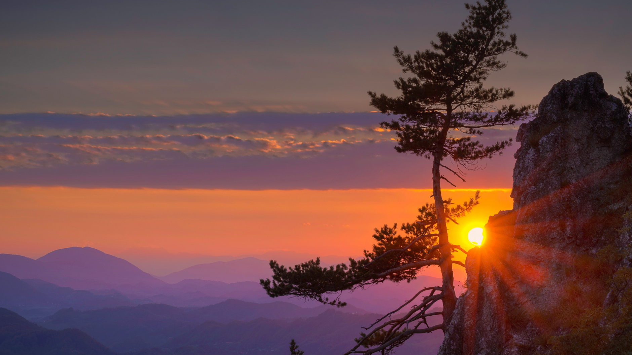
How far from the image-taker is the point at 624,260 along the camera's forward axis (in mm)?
20068

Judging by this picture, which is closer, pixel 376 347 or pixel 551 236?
pixel 551 236

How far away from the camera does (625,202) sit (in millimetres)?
21769

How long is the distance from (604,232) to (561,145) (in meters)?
4.82

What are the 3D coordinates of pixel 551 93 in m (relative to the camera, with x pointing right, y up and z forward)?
(12.94, 4.61, 25.09)

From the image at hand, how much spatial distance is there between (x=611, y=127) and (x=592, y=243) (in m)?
6.12

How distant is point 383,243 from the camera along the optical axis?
1264 inches

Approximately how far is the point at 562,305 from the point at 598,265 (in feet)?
7.89

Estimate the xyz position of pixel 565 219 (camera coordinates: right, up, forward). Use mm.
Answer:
(12301, -2052, 22774)

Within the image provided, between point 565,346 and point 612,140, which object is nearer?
point 565,346

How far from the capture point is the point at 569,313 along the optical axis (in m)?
20.1

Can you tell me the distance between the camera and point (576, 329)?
55.8 ft

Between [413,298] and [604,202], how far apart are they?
41.4 feet

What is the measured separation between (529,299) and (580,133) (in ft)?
29.3

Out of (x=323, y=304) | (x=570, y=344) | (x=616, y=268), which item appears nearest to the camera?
(x=570, y=344)

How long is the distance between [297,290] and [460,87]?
55.4ft

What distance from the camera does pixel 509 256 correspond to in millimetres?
24038

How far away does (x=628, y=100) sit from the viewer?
3580 cm

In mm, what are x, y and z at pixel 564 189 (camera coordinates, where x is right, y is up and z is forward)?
(12538, -577, 23218)

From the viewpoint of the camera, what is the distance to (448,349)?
2472cm

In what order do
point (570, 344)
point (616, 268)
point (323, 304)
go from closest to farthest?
1. point (570, 344)
2. point (616, 268)
3. point (323, 304)

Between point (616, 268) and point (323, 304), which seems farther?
point (323, 304)

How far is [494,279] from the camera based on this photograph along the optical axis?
2410cm
